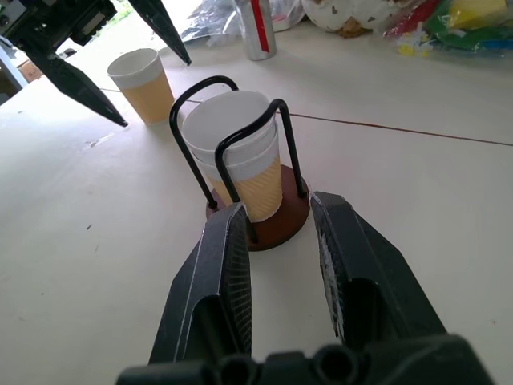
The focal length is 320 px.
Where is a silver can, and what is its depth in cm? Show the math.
Position in the image: (254, 29)
Opposite edges: (241, 31), (272, 26)
Size in the image = √((272 - 241)² + (31 - 26)²) = 31 px
Real size ≈ 4.9 cm
Distance from the camera = focal length × real size / size in the image = 320 × 4.9 / 31 = 50.6 cm
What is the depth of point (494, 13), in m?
0.35
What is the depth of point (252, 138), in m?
0.21
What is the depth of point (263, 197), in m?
0.26
